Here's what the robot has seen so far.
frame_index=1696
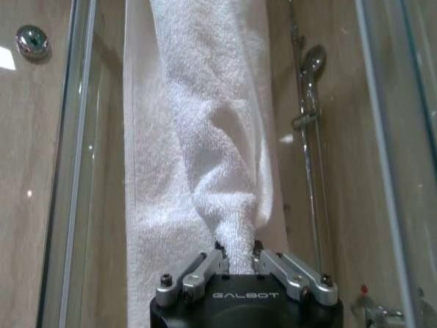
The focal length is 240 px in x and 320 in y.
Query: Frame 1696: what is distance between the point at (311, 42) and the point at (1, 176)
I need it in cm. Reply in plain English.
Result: Straight line: 116.6 centimetres.
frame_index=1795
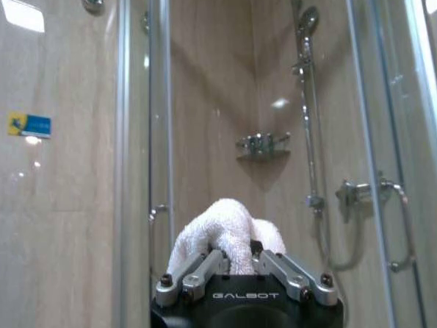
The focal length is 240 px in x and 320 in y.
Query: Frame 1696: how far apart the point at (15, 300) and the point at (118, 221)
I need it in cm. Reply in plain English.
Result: My estimate is 32.3 centimetres.
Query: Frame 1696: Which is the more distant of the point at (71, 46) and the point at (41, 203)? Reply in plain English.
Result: Looks like the point at (41, 203).
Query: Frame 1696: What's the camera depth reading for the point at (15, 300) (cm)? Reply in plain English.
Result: Roughly 72.8 centimetres from the viewpoint.
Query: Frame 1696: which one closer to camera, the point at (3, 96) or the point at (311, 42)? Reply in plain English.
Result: Should be the point at (3, 96).
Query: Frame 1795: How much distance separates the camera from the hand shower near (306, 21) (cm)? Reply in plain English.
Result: Approximately 124.8 centimetres.
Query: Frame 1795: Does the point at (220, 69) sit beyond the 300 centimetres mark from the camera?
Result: nope
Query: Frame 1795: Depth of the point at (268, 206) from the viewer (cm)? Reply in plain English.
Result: The point at (268, 206) sits about 144.3 centimetres away.
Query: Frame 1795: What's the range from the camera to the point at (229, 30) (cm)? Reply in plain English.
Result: That's 150.9 centimetres.
